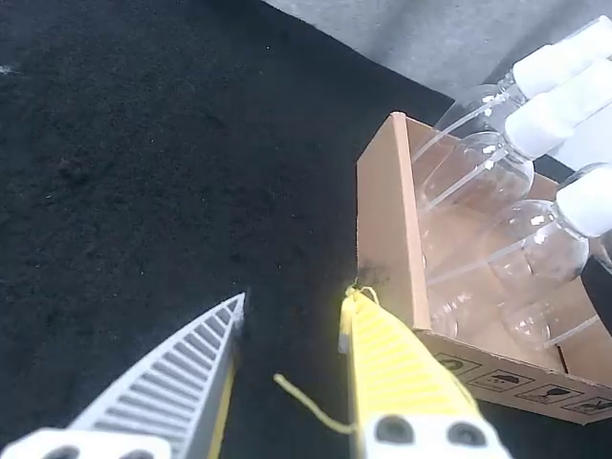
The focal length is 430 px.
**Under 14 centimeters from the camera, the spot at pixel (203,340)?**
yep

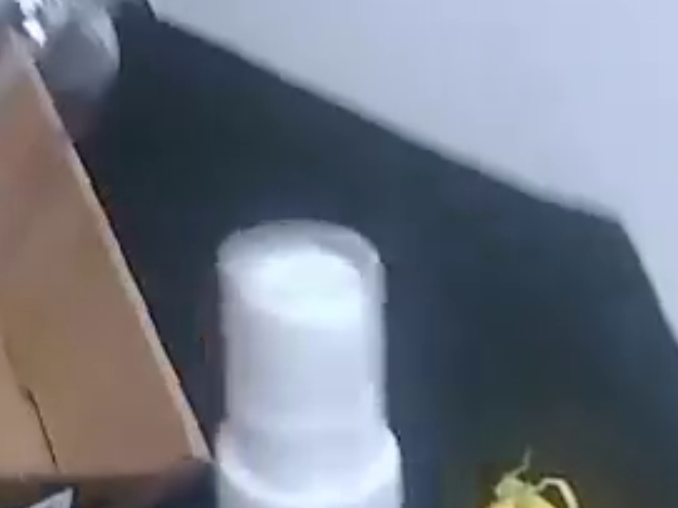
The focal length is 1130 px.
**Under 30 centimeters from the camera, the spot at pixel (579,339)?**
nope

